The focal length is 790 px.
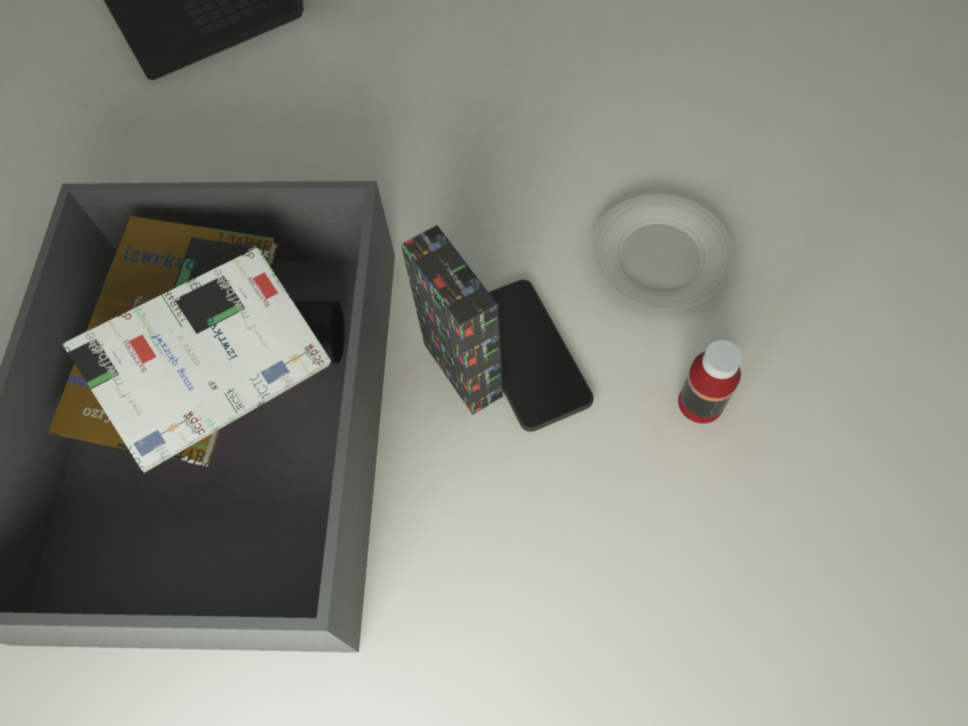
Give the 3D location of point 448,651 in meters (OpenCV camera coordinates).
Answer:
(-0.030, 0.239, 0.652)

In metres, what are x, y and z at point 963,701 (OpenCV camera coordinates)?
(0.378, 0.266, 0.619)

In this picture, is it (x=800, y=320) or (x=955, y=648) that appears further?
(x=800, y=320)

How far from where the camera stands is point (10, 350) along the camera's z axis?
0.663 metres

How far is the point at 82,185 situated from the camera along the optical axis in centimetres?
74.3

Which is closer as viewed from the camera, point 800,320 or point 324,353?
point 324,353

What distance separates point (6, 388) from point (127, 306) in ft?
0.386

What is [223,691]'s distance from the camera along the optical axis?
0.646 meters

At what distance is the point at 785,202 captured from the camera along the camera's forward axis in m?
0.845

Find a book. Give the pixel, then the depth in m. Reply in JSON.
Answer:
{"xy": [197, 357], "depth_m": 0.657}

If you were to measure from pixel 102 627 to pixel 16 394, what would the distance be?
23.0 centimetres

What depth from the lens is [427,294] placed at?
64.2 cm

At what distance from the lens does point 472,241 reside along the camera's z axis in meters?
0.840

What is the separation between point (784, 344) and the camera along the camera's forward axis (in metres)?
0.768

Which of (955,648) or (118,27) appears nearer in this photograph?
(955,648)

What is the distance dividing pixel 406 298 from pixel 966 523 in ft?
1.822

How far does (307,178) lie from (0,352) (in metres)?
0.365

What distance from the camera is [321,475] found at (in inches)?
28.51

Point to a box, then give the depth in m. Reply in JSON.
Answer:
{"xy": [456, 318], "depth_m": 0.598}
